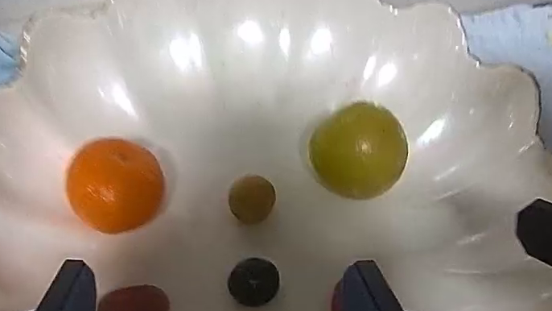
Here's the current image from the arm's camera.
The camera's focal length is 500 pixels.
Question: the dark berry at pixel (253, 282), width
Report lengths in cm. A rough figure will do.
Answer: 2 centimetres

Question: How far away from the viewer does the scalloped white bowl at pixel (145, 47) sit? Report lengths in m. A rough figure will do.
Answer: 0.27 metres

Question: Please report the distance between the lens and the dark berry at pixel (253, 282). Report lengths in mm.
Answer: 205 millimetres

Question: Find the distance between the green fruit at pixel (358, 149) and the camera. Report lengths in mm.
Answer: 217 millimetres

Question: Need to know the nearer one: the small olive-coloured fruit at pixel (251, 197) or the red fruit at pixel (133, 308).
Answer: the red fruit

